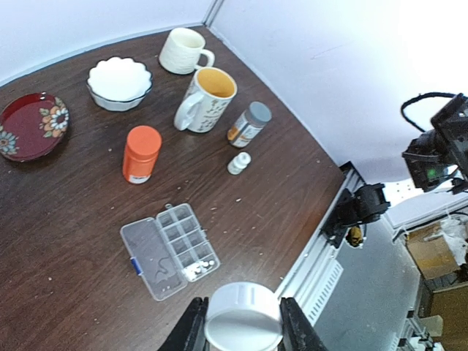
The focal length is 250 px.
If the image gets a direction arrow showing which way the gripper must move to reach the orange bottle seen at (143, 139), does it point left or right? left
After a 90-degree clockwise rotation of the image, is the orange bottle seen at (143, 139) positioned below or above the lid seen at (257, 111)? above
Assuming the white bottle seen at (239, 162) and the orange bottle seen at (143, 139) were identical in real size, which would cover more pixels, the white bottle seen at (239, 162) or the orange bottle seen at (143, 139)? the orange bottle
